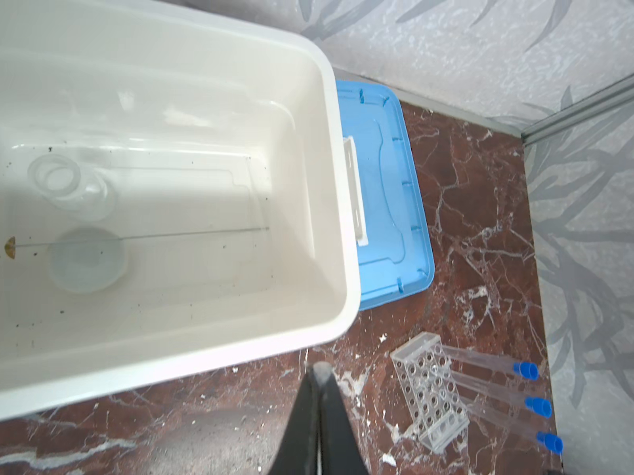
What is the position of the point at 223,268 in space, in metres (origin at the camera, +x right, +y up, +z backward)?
(-0.119, -0.036, -0.339)

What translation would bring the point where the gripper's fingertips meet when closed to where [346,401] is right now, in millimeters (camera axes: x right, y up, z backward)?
(41, -167, -283)

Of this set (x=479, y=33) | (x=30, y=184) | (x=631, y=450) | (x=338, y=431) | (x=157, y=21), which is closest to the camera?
(x=338, y=431)

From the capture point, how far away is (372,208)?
433mm

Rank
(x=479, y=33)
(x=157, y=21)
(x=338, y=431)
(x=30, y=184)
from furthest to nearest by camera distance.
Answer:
(x=479, y=33) > (x=30, y=184) > (x=157, y=21) > (x=338, y=431)

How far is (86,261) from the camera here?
0.277m

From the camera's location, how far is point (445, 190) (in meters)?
0.508

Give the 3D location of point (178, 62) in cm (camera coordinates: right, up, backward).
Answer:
(-11.3, 13.4, -21.9)

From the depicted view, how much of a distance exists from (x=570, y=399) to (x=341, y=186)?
2.391ft

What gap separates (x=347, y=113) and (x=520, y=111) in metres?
0.444

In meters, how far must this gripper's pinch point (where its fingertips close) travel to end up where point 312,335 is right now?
0.104

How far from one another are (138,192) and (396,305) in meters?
0.389

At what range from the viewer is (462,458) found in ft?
1.428

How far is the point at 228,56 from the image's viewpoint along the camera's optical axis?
0.718 feet

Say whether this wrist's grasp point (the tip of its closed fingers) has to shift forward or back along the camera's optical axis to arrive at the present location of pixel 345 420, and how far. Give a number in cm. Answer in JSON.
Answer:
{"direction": "back", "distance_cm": 2.3}

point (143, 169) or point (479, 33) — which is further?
point (479, 33)

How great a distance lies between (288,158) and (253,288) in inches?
6.34

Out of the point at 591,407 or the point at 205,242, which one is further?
the point at 591,407

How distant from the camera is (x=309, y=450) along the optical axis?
0.205ft

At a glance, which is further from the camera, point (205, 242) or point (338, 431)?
point (205, 242)

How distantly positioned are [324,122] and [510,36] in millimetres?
413

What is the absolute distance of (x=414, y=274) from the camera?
0.446m

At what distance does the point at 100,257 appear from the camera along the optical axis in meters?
0.280

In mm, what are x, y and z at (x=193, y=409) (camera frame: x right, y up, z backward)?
(-142, -186, -310)

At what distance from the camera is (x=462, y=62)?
471 millimetres

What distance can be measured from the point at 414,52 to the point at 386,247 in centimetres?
31.4

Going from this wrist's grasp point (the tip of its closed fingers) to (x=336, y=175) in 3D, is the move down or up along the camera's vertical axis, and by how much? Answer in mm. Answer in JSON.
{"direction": "up", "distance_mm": 99}
